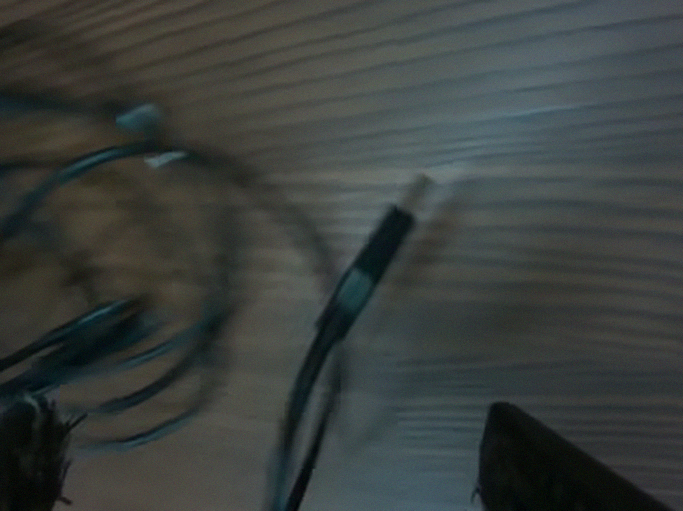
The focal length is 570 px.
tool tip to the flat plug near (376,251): 14.1 cm
